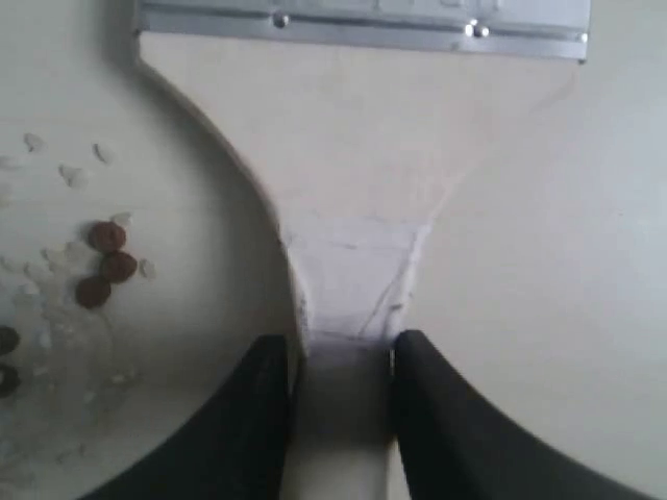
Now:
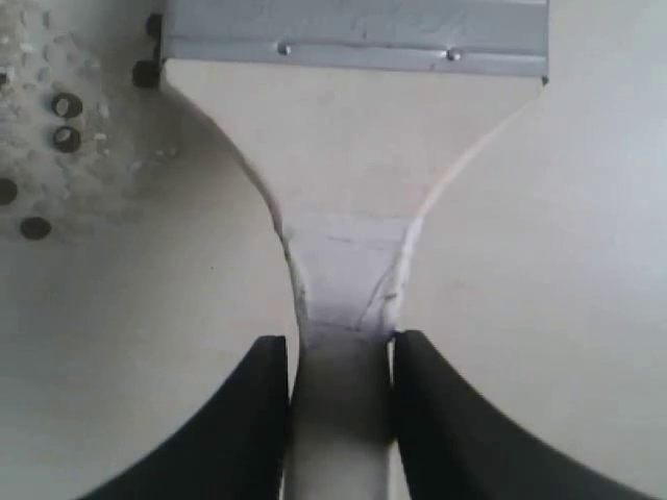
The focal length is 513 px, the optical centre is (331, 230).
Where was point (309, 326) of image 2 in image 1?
moved
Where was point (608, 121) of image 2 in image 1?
[646, 265]
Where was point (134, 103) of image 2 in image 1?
[80, 330]
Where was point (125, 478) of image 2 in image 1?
on the gripper
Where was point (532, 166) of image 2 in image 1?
[566, 328]
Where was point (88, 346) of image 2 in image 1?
out of view
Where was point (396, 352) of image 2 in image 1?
on the gripper
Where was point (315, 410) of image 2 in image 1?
moved
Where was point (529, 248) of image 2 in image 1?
[582, 422]
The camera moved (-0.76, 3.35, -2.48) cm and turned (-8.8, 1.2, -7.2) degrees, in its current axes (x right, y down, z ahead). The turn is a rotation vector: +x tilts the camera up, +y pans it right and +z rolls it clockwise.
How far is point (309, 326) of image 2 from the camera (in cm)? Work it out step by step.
In image 1: it moved, so can't triangulate
Depth ≈ 10.8 cm
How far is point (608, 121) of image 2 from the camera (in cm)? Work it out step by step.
In image 1: (646, 265)
Lens distortion: small
Without the rotation = (646, 265) rotated by (8.8, -1.2, 7.2) degrees = (628, 224)
Parallax in y = 224 − 121 = 103 px
Pixels from centre = 224 − 230 = -6 px
Depth = (focal length × move down − pixels from centre × move ahead) / parallax = (513 × 3.35 − (-6) × (-2.48)) / 103 = (1718.55 − 14.88) / 103 = 1703.67 / 103 = 16.5 cm
